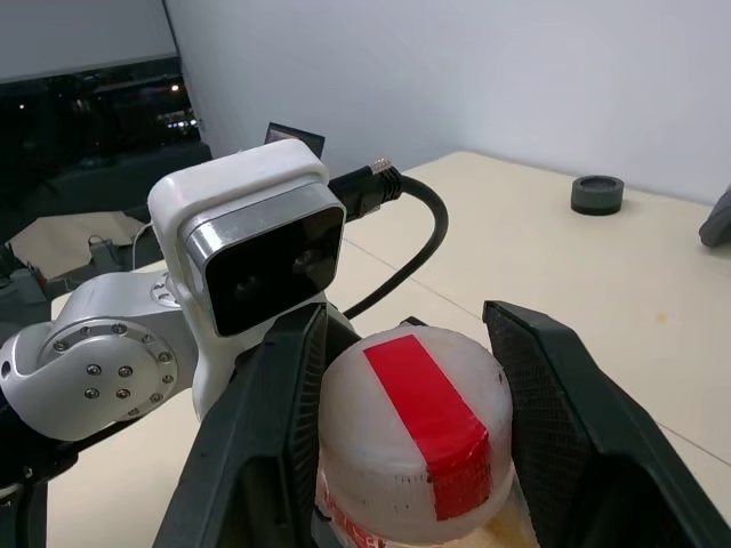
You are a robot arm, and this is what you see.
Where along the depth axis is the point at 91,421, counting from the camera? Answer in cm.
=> 19.9 cm or so.
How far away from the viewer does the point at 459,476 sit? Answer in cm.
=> That's 7.5 cm.
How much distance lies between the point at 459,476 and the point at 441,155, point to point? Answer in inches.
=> roughly 35.0 in
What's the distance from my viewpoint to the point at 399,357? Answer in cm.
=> I'd estimate 9.3 cm.
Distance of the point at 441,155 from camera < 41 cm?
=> nope
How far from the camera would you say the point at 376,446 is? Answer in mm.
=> I'd say 79 mm.
